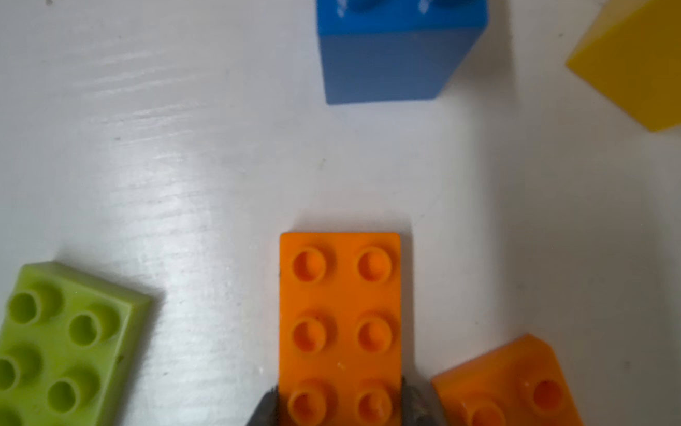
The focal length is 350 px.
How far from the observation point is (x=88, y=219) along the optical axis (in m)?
0.098

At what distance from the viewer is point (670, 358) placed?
4.16 inches

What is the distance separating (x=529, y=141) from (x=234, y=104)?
8.7 centimetres

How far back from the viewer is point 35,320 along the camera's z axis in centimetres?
8.7

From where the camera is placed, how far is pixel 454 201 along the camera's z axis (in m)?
0.104

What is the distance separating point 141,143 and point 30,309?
0.051 metres

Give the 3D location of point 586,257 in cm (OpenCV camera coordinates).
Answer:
(7.3, 1.2, 10.5)

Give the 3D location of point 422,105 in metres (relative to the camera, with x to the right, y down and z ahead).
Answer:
(0.024, -0.030, 0.104)

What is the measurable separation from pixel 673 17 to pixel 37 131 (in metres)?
0.159

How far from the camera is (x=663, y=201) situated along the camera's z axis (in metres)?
0.107

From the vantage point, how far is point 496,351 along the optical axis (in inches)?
3.95

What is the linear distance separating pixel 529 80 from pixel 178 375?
131 millimetres

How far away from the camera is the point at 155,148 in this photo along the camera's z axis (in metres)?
0.100

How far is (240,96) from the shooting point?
3.98 inches

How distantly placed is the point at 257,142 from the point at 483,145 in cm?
6.7

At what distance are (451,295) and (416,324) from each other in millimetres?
13

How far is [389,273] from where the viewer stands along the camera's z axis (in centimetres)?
9.0

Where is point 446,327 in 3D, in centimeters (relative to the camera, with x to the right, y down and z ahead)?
(3.1, 3.1, 10.3)
